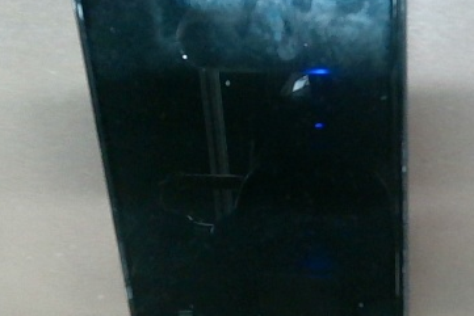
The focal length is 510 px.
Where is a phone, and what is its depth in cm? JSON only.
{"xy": [246, 57], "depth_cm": 10.5}
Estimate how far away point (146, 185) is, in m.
0.118
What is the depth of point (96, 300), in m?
0.160
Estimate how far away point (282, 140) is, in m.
0.110
